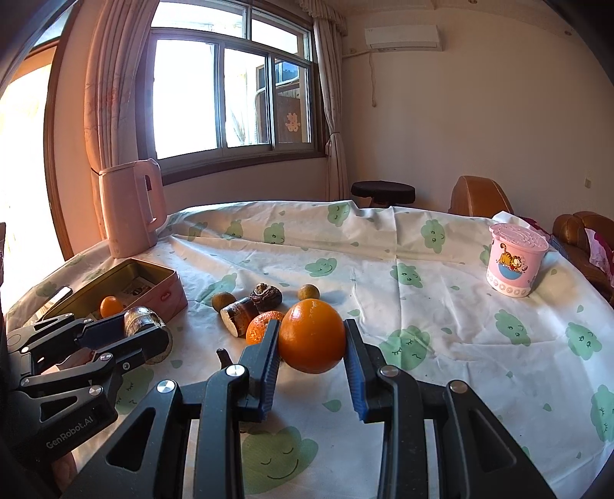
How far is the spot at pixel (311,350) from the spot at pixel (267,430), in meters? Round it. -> 0.10
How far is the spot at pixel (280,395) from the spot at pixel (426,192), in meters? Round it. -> 2.45
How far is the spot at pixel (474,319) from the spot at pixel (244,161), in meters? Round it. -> 1.63
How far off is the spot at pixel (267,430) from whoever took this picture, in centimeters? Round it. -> 14
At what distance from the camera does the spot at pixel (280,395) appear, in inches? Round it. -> 7
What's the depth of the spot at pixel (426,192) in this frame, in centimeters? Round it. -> 212
